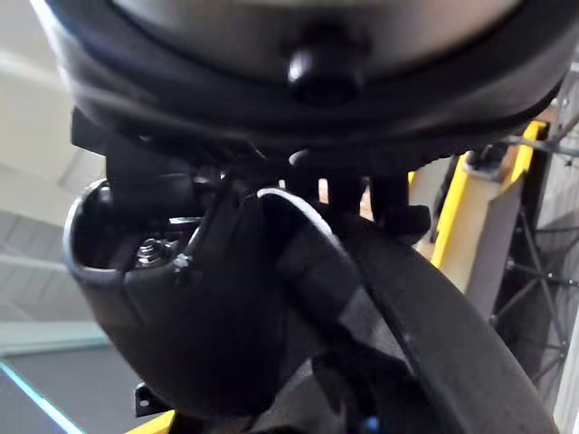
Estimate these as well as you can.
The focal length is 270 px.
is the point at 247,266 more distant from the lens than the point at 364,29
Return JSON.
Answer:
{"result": true}
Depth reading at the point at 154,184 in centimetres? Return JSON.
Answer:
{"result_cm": 6.4}
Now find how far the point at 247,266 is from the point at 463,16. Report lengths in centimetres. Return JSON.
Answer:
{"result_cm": 6.6}
